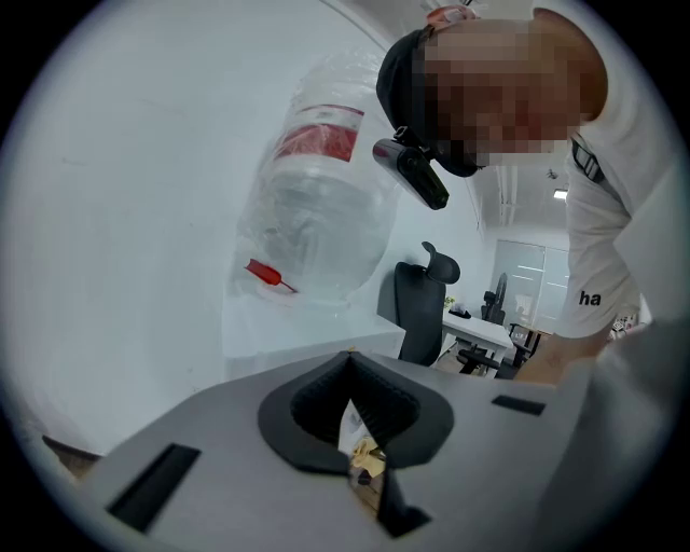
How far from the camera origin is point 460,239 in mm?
1449

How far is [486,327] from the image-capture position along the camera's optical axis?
3.207 feet

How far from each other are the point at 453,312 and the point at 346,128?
1626 mm

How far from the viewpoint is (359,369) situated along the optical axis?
9.0 cm

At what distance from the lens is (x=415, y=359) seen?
0.694 metres

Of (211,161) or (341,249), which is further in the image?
(211,161)

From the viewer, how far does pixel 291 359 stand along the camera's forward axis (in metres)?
0.132

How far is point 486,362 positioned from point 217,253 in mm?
1143

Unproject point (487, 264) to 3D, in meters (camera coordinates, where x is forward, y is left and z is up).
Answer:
(3.166, -3.388, 0.213)

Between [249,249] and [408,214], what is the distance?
724 millimetres

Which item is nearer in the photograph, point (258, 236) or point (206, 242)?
point (258, 236)

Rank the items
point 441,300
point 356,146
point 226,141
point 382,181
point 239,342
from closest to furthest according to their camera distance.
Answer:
point 239,342, point 356,146, point 382,181, point 226,141, point 441,300

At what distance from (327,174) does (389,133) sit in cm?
13.6

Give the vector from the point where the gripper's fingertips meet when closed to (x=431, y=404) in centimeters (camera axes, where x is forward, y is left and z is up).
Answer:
(-6.1, -2.6, 0.2)

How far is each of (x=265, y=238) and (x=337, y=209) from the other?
9.4 centimetres

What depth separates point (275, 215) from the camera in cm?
17.6

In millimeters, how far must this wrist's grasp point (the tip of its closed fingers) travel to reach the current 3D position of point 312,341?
62

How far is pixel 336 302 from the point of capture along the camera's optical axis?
25.3 centimetres

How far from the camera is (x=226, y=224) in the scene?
28.1 centimetres

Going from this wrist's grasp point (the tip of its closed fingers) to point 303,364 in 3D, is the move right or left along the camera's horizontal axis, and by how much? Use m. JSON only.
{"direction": "left", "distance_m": 0.033}

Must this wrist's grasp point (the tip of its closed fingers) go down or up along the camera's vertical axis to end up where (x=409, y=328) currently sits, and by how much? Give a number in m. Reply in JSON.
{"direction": "down", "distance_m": 0.179}

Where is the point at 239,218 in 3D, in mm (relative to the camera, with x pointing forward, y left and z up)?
(294, 221, 115)

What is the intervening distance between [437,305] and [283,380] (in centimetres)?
93.5

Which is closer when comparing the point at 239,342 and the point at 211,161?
the point at 239,342

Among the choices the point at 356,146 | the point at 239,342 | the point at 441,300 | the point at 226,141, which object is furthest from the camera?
the point at 441,300

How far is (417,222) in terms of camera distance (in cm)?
79.8

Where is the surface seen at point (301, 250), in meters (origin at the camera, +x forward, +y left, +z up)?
(0.188, 0.053, 0.027)
